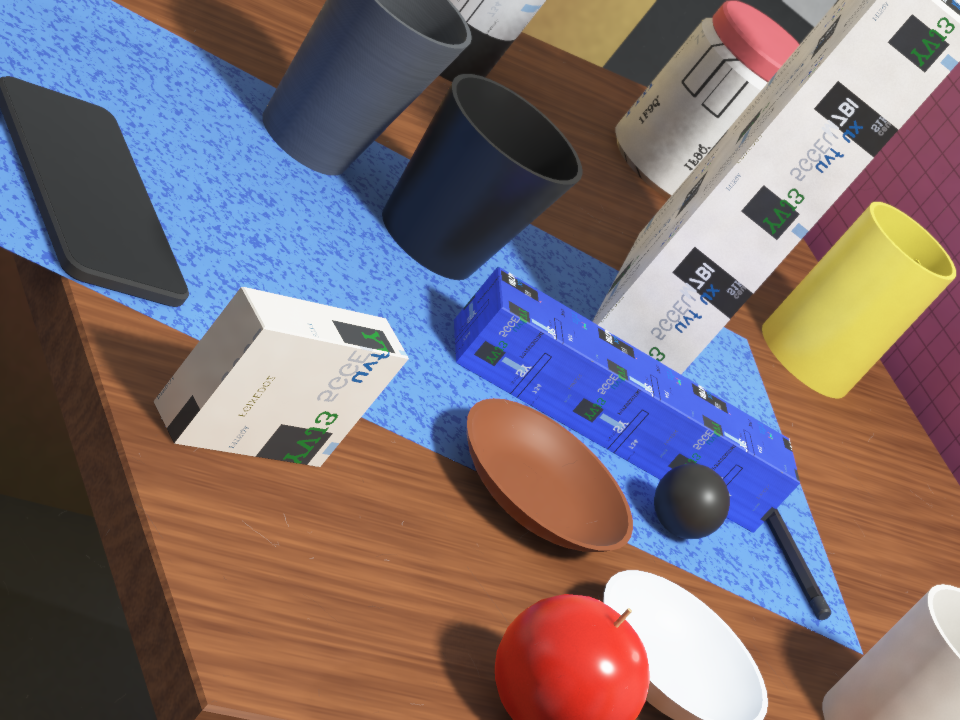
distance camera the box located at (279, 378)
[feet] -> About 3.6 ft from the camera.
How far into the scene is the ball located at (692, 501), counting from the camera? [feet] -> About 4.3 ft.
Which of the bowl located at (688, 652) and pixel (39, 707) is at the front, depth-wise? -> That would be the bowl located at (688, 652).
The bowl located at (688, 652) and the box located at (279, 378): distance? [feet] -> About 0.9 ft apart.
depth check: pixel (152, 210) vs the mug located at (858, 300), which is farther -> Probably the mug located at (858, 300).
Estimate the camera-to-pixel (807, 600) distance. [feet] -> The camera is 4.5 ft from pixel (807, 600).
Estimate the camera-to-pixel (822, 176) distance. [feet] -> I'd say 4.4 ft.
